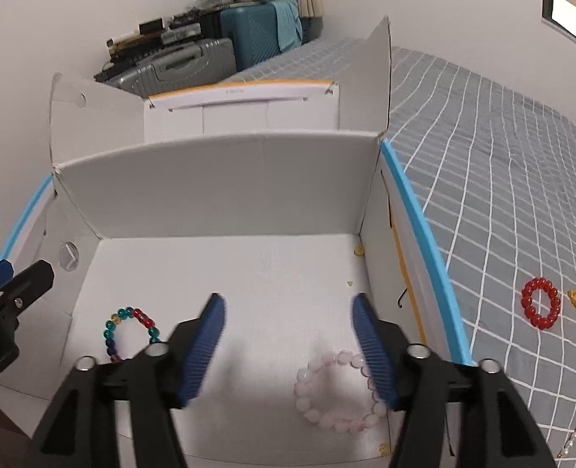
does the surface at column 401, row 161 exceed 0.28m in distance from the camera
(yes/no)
Yes
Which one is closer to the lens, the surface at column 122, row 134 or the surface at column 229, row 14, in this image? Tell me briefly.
The surface at column 122, row 134, I think.
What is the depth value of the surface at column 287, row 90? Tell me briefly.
0.378m from the camera.
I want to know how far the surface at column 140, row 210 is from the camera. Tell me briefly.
I'd estimate 0.245m.
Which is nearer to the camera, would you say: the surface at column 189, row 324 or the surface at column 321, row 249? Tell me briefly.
The surface at column 189, row 324, by the look of it.
